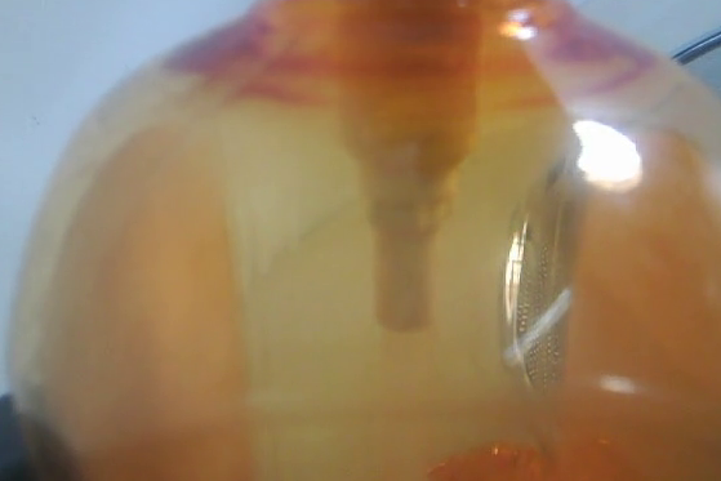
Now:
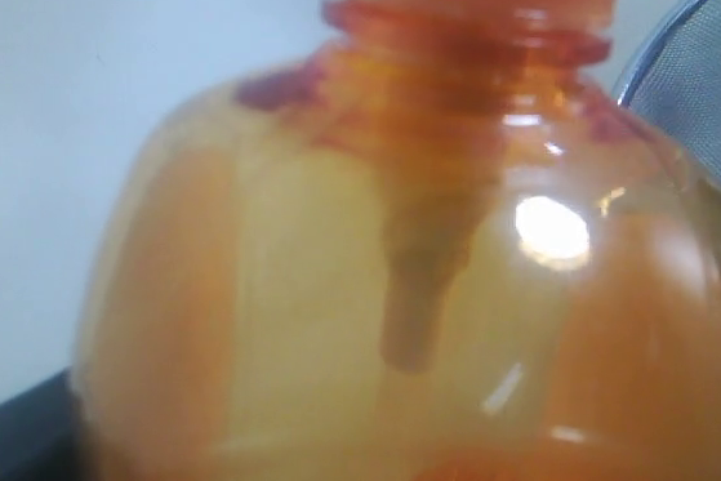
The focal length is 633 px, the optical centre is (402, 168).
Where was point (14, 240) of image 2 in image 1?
out of view
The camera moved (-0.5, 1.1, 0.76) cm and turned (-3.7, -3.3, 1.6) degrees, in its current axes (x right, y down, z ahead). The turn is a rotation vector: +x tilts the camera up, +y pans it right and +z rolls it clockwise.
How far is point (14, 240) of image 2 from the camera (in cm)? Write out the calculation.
In image 1: out of view, so can't triangulate
Estimated depth ≈ 40.9 cm
